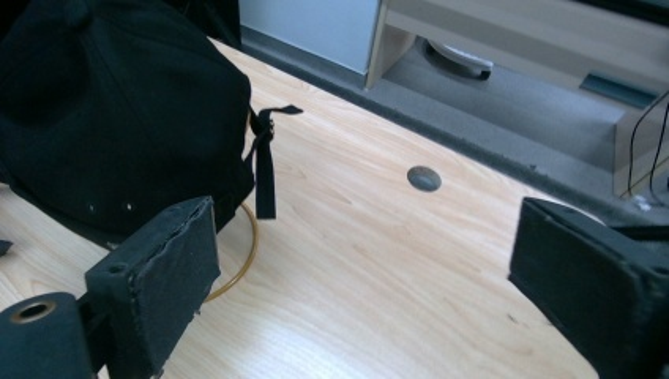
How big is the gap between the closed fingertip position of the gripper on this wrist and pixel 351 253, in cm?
29.6

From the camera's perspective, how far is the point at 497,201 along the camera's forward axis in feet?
1.580

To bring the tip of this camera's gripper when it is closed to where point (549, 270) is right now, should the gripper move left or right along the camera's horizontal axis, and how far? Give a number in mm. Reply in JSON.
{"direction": "right", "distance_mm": 42}

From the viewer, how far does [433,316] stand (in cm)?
36.3

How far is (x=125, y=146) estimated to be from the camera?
18.9cm

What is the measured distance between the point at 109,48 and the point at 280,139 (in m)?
0.334

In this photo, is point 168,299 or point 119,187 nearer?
point 168,299

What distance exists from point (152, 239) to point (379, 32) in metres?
1.617

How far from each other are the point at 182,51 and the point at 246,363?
26.7 cm

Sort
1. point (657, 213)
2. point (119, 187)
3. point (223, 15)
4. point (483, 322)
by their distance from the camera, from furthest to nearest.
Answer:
1. point (223, 15)
2. point (657, 213)
3. point (483, 322)
4. point (119, 187)

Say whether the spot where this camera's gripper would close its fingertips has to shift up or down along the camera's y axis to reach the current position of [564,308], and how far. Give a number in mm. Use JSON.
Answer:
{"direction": "down", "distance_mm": 18}

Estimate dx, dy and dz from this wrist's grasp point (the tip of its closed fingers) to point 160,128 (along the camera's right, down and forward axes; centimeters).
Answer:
(-10.7, -4.3, 8.1)

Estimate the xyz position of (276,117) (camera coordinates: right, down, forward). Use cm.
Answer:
(-8.9, -11.6, 54.5)

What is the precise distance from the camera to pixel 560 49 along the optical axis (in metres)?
1.186

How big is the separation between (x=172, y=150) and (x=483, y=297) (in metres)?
0.353

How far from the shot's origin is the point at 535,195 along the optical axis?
50.0cm

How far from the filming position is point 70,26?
177 millimetres

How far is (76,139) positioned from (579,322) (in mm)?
239

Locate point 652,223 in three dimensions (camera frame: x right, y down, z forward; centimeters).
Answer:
(123.9, 12.8, 132.0)

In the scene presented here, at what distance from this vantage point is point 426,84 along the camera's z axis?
1784 millimetres

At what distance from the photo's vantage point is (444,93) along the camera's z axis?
1743 millimetres

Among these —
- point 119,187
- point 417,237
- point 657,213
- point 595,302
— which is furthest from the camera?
point 657,213

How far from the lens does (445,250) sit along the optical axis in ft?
1.376

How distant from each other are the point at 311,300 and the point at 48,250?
286mm

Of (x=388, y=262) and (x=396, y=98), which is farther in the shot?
(x=396, y=98)

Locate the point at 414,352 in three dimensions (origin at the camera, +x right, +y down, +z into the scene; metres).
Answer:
(0.080, 0.161, 0.337)

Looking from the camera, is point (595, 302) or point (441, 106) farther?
point (441, 106)
